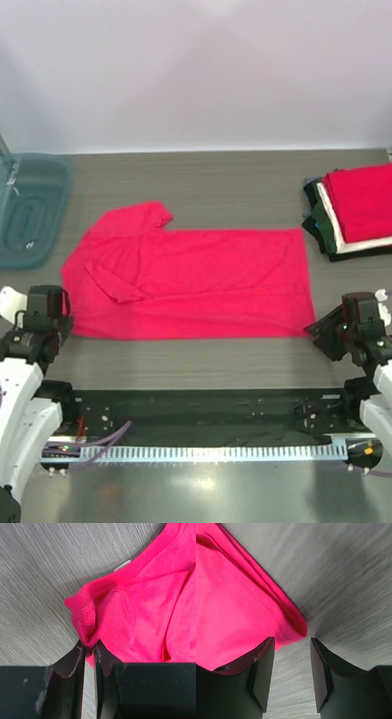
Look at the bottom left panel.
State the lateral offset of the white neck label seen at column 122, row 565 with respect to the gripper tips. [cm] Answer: Right 3.9 centimeters.
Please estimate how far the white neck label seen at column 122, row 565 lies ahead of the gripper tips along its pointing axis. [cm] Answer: About 9.5 centimeters.
